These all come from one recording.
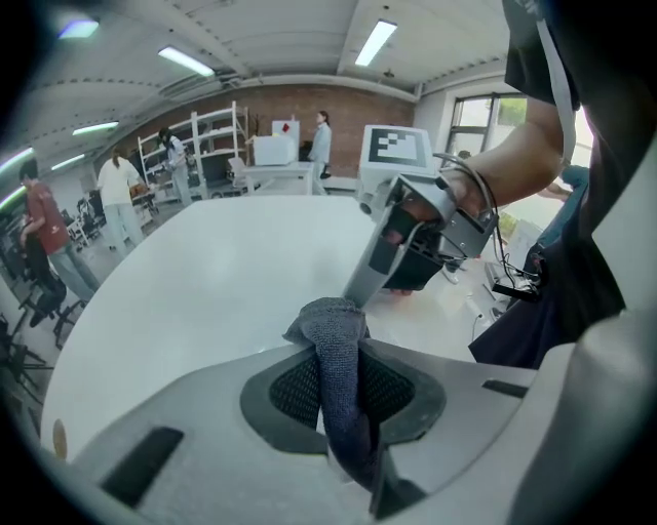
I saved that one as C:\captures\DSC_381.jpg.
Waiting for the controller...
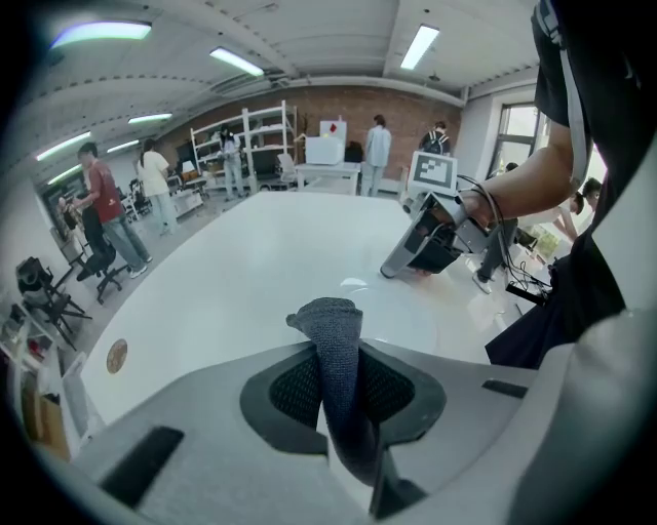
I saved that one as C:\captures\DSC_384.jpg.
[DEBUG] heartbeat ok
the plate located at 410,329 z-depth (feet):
0.6
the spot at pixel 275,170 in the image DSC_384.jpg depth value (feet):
10.8
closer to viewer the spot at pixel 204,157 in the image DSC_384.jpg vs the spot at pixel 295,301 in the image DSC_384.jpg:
spot at pixel 295,301 in the image DSC_384.jpg
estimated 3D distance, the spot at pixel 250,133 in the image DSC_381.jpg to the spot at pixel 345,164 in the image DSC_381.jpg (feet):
8.2
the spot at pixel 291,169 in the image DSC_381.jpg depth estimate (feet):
4.1
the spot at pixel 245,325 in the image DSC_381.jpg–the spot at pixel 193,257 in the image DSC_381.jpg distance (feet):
0.6
